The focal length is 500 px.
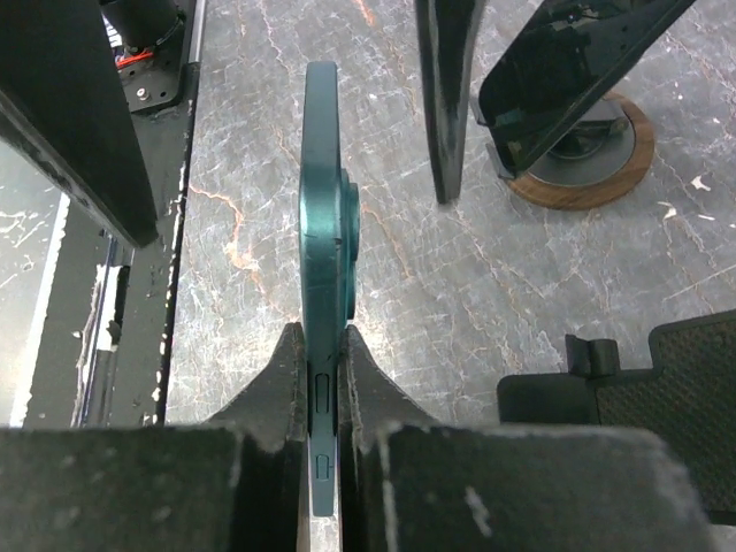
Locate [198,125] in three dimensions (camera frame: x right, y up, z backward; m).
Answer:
(-0.150, 0.132, -0.428)

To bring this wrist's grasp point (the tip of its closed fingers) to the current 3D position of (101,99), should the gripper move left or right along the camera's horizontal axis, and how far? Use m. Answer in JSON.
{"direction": "left", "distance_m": 0.049}

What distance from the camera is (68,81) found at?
10.1 centimetres

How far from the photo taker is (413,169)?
1.173 ft

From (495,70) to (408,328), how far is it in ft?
0.545

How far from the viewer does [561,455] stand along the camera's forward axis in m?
0.034

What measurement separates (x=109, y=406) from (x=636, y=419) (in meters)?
0.322

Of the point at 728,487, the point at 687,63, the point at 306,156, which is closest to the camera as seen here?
the point at 306,156

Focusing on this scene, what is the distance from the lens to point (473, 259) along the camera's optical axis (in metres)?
0.321

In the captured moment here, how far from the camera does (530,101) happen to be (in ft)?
0.920

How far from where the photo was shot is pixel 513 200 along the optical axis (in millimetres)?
330

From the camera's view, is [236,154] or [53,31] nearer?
[53,31]

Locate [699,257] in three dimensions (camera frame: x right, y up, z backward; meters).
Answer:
(0.185, 0.011, -0.291)

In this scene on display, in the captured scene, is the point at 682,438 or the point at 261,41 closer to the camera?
the point at 682,438

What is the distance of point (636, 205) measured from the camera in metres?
0.311

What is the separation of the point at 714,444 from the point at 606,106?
21.5 cm

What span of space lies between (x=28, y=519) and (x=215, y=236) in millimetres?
363

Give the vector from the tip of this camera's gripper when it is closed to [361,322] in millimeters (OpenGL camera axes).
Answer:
(8, -13, -172)

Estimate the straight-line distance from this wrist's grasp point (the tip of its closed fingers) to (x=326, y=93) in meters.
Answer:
0.069

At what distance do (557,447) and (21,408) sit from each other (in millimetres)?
428

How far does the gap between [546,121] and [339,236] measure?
219mm

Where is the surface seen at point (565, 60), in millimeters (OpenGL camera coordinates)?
(100, 110, -261)

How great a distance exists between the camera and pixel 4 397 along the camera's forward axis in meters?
0.360

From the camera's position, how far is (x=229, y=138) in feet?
1.354

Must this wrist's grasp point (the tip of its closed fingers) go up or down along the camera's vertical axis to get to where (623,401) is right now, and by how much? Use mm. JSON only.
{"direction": "down", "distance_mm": 32}

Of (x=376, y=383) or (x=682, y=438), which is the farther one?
(x=682, y=438)

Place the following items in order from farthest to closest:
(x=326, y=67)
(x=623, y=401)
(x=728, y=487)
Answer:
(x=623, y=401), (x=728, y=487), (x=326, y=67)
